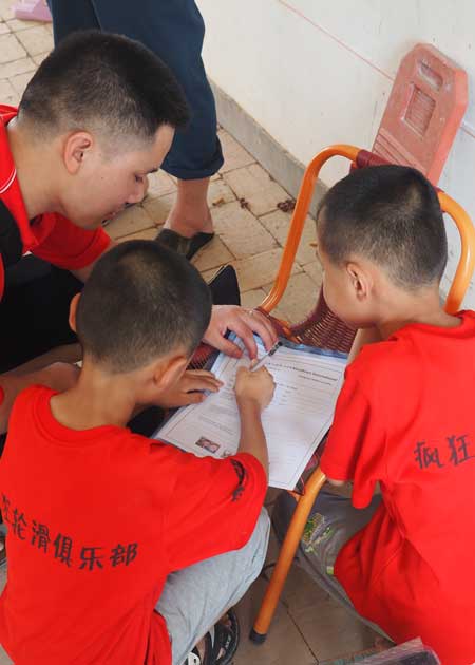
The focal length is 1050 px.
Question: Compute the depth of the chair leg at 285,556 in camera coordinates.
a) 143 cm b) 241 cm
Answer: a)

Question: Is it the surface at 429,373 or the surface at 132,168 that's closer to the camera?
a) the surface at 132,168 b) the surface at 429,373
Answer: b)

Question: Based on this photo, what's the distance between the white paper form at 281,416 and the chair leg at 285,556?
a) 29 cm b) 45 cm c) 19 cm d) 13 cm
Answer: c)

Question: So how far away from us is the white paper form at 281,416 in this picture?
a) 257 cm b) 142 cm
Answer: b)

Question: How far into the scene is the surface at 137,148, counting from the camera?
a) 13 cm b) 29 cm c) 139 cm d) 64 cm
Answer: c)

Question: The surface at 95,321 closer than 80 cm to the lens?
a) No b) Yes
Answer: a)

